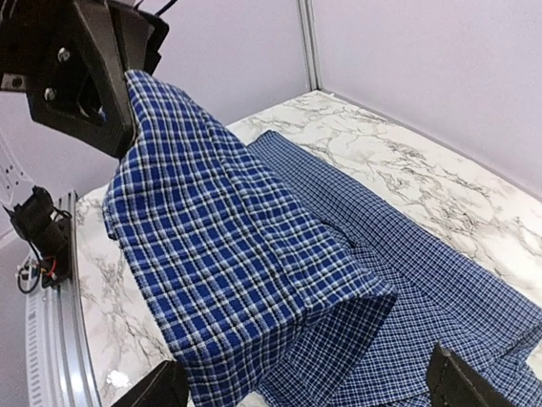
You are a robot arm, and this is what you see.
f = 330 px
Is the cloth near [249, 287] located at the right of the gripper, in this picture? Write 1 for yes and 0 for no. 0
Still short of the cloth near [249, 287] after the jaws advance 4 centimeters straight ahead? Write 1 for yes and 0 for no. 0
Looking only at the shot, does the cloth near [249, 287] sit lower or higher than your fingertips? higher
